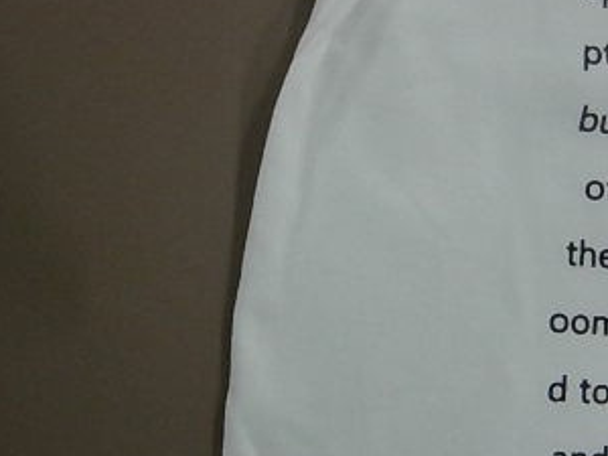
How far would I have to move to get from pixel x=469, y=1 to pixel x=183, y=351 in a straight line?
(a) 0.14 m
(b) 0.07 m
(a)
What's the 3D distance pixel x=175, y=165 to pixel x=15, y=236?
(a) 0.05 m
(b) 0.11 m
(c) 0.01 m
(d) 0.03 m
(a)
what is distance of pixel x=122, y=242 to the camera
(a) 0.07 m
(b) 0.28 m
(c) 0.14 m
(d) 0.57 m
(b)
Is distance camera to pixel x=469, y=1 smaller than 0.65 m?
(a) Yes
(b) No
(a)
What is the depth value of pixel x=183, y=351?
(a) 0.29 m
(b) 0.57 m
(a)
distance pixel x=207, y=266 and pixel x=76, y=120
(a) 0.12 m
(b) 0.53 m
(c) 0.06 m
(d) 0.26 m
(c)
